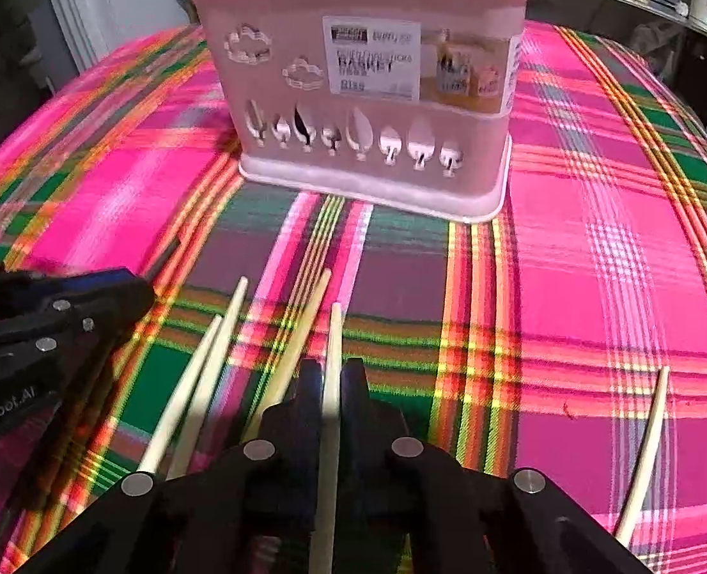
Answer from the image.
- farther one between point (310,351) and point (136,20): point (136,20)
- the pink basket at (367,55) z distance from camera: 0.131 m
- closer to viewer point (620,326) vs point (7,411): point (7,411)
